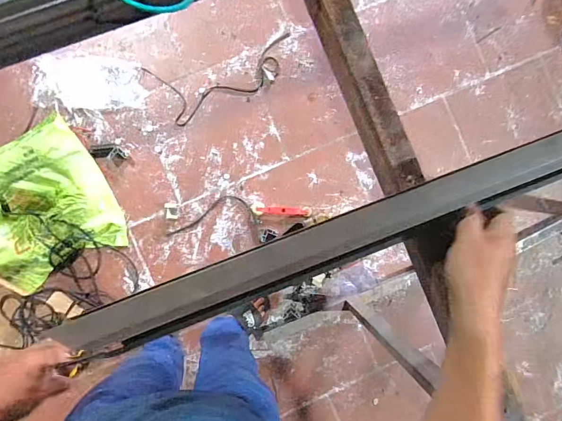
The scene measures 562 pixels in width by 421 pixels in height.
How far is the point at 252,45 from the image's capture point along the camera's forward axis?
1.295m

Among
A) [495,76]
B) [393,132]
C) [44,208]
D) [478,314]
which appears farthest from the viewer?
[495,76]

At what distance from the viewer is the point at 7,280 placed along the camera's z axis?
117.6cm

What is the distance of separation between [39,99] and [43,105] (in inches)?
0.87

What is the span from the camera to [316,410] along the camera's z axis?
127.7 centimetres

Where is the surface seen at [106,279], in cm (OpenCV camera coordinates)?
(-58.9, 23.4, 123.5)

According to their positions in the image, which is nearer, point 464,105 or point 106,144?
point 106,144

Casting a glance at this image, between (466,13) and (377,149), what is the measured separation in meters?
1.223

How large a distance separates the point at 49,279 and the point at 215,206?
0.591 m

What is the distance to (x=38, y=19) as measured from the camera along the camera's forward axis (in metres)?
0.390

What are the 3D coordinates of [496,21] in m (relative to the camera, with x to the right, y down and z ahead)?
(0.788, -0.690, 1.335)

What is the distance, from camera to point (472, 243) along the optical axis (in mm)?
386

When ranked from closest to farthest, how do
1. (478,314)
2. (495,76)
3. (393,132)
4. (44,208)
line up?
(478,314) < (393,132) < (44,208) < (495,76)

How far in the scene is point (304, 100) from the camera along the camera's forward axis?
4.259 ft

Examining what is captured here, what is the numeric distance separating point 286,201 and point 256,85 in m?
0.421

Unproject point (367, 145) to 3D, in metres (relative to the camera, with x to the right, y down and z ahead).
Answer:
(0.111, -0.083, 0.466)

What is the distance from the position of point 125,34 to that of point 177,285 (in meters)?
1.211

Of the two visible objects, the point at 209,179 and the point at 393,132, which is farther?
the point at 209,179

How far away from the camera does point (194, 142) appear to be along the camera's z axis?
4.181 feet

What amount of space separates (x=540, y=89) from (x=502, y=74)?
0.536 feet

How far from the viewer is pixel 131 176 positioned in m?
1.243

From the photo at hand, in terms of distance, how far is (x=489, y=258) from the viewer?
1.246 ft

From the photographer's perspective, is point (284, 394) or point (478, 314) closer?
point (478, 314)
